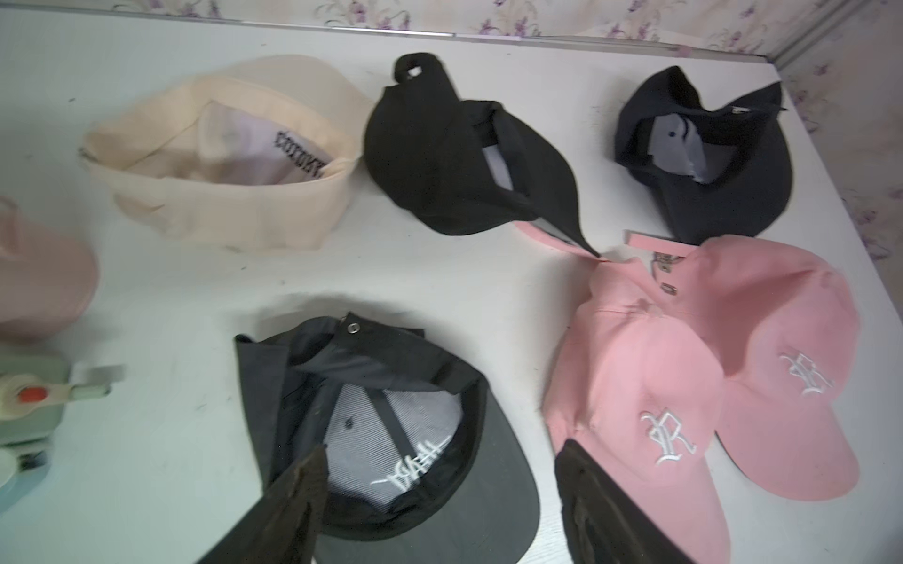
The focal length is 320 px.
Q1. Which direction, right or left, would a robot push the pink baseball cap at (635, 394) to get it to the beige cap at (183, 157)?
A1. left

Q2. width of the beige cap at (183, 157) more than 50 cm? Reply YES or NO.
A2. NO

Q3. To bring the pink baseball cap at (635, 394) over to the beige cap at (183, 157), does the robot need to move it down or up in the image?
A3. up

